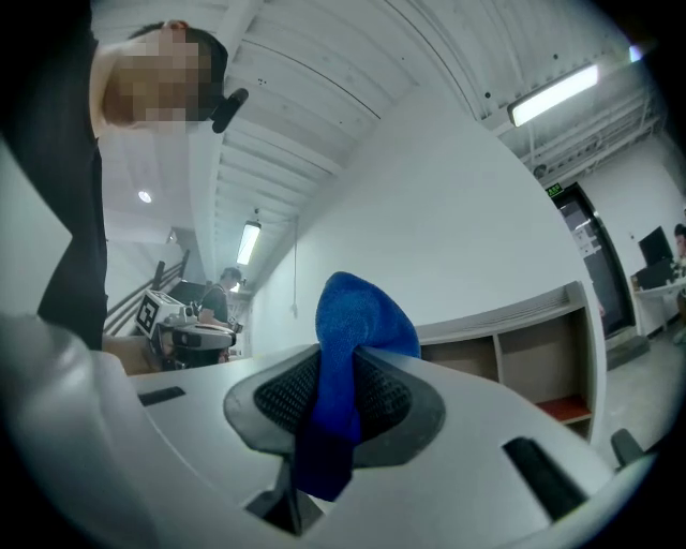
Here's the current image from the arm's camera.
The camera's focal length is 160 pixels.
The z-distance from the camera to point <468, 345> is 44.5 cm.
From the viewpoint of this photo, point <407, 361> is 7.8 cm away.
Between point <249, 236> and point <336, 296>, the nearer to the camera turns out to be point <336, 296>.
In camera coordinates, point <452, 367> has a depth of 46.7 cm.
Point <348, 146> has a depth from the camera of 135.1 cm.
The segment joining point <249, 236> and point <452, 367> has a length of 233.9 cm.
